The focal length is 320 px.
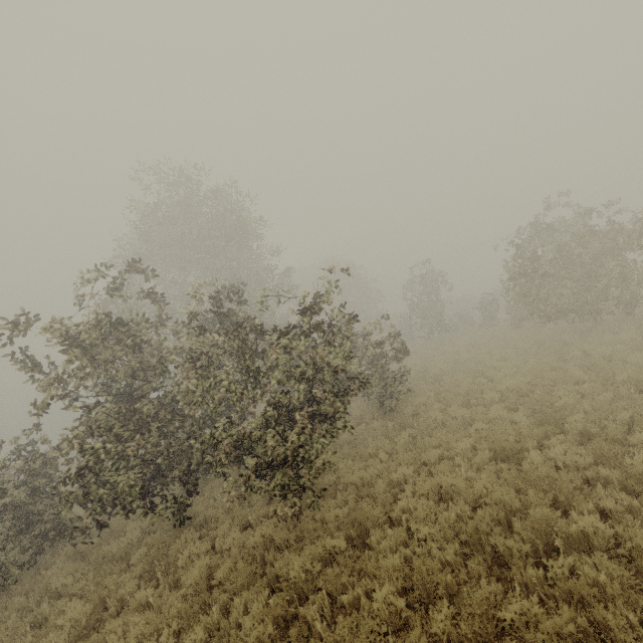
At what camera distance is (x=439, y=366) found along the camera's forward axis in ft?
61.9

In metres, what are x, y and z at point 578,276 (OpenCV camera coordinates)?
(12.95, -2.26, 16.22)

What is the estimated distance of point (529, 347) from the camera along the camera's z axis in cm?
1652

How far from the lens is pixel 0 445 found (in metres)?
9.44

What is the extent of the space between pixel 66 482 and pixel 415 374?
16.2m

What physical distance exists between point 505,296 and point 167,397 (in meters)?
21.5

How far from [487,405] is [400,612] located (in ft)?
25.4

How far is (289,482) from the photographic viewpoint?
7082 millimetres

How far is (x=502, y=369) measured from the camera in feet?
45.1

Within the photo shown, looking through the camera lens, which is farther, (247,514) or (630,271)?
(630,271)

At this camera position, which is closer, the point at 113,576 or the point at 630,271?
the point at 113,576

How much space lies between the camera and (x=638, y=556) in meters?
4.42

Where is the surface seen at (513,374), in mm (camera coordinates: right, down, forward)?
(8042, 2205, 13438)

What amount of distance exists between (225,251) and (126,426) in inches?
545

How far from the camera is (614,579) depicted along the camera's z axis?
13.8 ft

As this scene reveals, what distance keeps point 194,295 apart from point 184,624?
649 cm

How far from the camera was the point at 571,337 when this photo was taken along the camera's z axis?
15.3m

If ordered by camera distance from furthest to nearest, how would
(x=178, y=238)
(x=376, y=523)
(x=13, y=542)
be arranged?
(x=178, y=238) > (x=13, y=542) > (x=376, y=523)

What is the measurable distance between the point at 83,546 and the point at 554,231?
2417 cm

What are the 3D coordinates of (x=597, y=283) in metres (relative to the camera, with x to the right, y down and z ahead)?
(13.75, -1.88, 16.03)

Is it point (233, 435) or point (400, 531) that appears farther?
point (233, 435)

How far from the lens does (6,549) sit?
841 cm

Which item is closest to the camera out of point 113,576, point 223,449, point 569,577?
point 569,577
